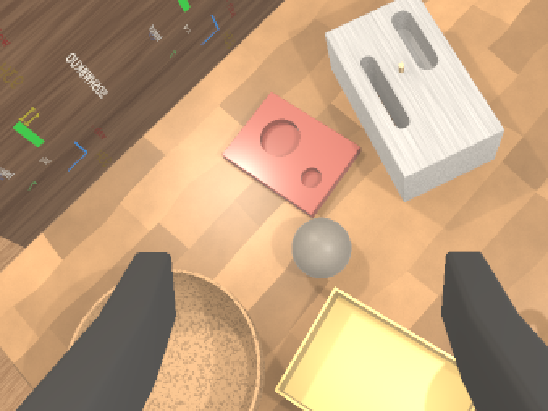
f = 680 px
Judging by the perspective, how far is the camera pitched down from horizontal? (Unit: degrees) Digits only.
70
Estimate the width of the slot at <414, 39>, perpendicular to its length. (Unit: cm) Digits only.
1.8
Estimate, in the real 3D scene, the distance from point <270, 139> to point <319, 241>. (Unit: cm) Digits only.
12.3
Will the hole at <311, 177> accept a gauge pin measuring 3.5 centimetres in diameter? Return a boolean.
false
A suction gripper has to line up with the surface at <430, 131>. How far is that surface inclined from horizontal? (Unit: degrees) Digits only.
0
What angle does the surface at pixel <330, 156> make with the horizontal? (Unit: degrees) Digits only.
0
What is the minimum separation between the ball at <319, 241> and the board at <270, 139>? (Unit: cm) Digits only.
1.1
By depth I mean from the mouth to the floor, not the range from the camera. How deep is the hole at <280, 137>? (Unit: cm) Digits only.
0.9
